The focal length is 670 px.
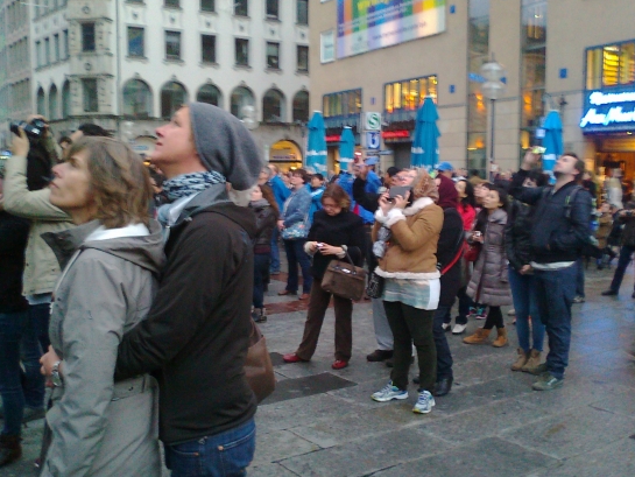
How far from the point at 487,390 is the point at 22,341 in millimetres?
3674

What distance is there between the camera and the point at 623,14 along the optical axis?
21.1 m

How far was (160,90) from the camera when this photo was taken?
142 ft

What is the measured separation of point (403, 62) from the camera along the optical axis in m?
30.5

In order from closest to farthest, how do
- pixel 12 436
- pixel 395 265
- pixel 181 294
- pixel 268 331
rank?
pixel 181 294 → pixel 12 436 → pixel 395 265 → pixel 268 331

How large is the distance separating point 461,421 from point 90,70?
4255 centimetres

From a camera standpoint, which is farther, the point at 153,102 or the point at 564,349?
the point at 153,102

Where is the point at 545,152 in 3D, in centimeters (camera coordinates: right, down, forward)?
(542, -205, 1587)

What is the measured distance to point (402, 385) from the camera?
539 centimetres

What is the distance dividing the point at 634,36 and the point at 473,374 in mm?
18512

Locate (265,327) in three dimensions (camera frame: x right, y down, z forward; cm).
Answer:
(-63, 107, 810)

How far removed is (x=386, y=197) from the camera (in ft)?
17.4

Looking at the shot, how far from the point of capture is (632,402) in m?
5.31

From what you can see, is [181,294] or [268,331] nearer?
[181,294]

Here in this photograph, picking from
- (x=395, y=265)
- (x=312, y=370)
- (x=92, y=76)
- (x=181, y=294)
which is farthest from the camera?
(x=92, y=76)

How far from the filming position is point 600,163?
22.7 metres

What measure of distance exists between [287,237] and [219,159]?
803cm

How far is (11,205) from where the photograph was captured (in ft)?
12.5

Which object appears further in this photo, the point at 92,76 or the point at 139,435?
the point at 92,76

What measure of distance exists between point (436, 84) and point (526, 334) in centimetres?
2385

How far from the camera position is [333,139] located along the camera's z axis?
1463 inches

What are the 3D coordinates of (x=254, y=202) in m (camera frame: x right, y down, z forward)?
(-0.78, -0.45, 8.33)

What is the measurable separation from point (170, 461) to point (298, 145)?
46.1m
